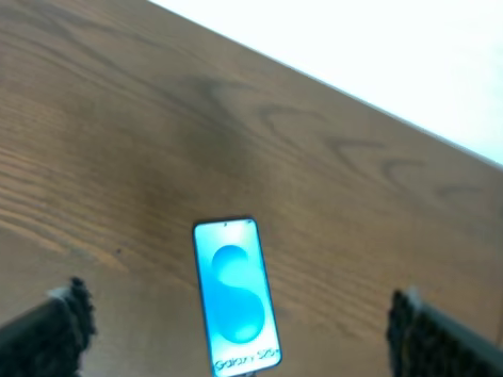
Measure the gap from the fingertips to the phone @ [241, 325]. Use centimetres.
28.2 centimetres
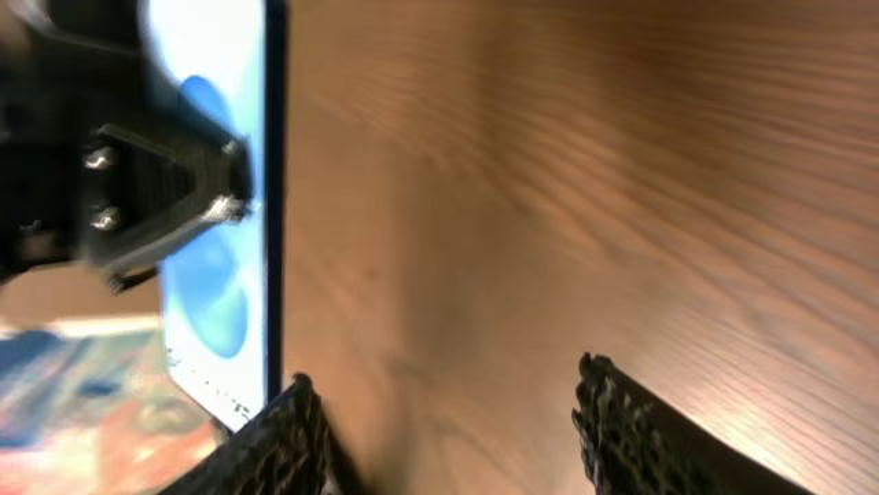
Measure the gap from the fingertips to the phone. Use centimetres.
12.0 centimetres
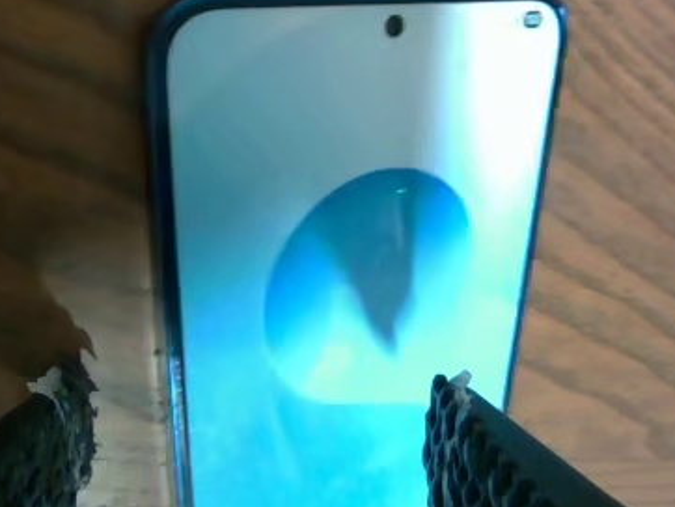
Measure the gap from the fingertips to the phone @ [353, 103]. Use centimetres.
5.2 centimetres
